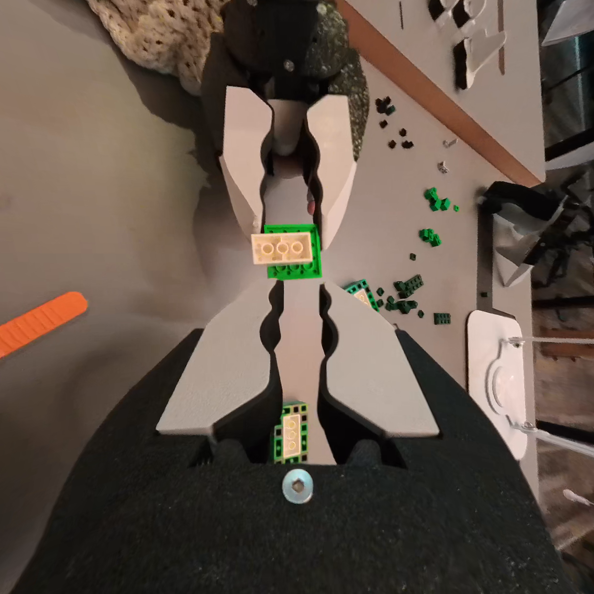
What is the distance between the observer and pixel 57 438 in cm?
16.5

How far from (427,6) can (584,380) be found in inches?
132.98

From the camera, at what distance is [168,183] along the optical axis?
0.706 ft

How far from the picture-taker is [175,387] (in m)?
0.072

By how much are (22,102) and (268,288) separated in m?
0.215

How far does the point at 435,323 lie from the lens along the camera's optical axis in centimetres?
35.5

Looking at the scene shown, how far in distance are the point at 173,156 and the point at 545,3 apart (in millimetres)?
3405

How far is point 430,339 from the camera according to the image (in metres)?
0.349

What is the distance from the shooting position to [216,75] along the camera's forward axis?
154 mm

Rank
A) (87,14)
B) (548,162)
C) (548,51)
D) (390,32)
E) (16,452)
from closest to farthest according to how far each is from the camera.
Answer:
(16,452)
(87,14)
(390,32)
(548,162)
(548,51)

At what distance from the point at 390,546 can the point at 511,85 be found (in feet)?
2.415

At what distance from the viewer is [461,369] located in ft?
1.231

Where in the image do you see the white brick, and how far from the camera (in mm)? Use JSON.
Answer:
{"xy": [281, 249], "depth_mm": 147}

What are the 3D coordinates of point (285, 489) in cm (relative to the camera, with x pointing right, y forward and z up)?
(-0.2, 4.9, -3.6)

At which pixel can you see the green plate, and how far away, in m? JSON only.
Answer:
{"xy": [294, 272], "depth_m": 0.156}

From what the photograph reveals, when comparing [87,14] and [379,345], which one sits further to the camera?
[87,14]

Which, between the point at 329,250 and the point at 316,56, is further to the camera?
the point at 329,250

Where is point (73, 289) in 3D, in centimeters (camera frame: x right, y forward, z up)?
(-14.9, 17.8, 0.5)

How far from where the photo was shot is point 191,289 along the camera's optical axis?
213 mm
